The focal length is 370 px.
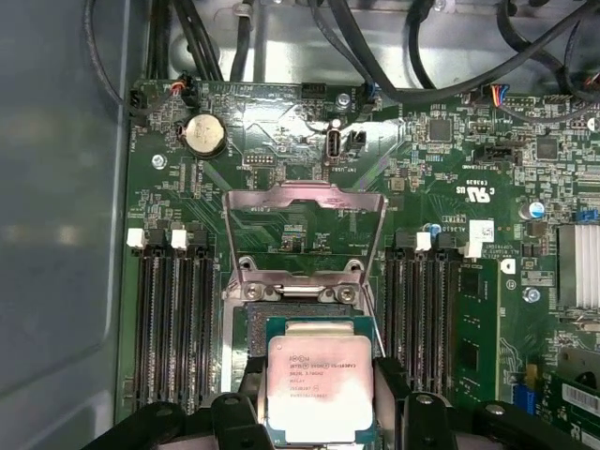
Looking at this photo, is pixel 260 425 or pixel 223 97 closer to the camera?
pixel 260 425

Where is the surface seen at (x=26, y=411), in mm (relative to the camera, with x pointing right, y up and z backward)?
(-93, -62, -126)

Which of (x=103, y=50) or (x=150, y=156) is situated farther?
(x=150, y=156)

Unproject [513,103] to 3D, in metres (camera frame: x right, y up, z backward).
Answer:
(0.116, 0.067, -0.198)

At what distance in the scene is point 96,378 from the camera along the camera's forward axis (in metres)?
0.171

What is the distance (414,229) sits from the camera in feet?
0.633

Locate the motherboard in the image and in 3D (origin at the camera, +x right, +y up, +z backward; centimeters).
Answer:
(450, 169), at (8.0, 3.2, -19.5)

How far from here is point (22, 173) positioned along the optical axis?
120mm

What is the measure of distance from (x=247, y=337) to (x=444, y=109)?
15.7 cm

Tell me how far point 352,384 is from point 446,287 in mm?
72

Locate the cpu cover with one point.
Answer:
(305, 191)

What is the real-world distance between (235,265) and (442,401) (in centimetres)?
11.3

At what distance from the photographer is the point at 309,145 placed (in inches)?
7.64

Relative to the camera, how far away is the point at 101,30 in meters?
0.166

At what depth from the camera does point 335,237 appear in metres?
0.192

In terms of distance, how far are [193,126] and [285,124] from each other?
0.154 ft

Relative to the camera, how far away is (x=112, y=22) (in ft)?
0.571

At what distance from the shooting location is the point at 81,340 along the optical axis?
6.21 inches

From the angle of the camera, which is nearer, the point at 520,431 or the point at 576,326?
the point at 520,431
